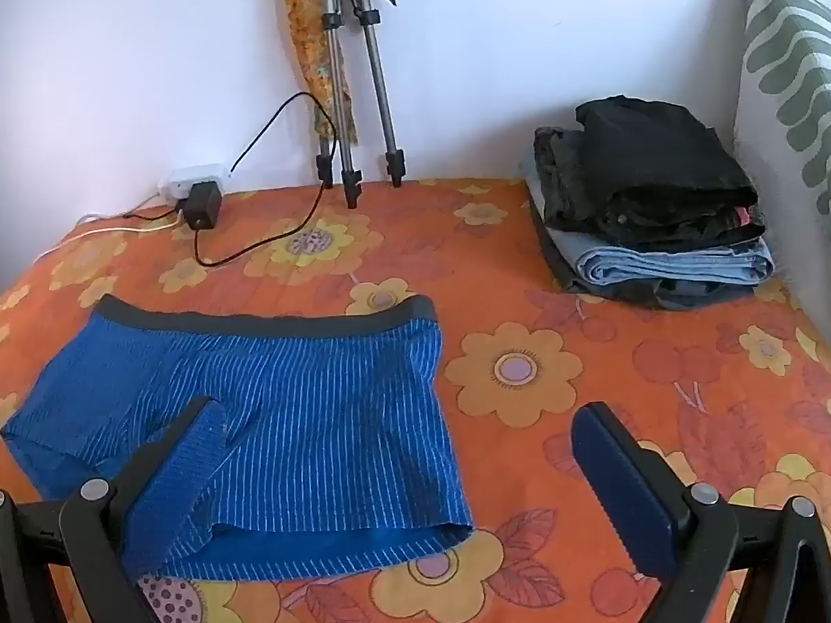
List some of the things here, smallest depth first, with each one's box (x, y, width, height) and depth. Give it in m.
folded blue jeans: [521, 152, 253, 135]; 0.336 m
black power adapter: [181, 181, 42, 50]; 0.515 m
white power strip: [159, 164, 73, 39]; 0.552 m

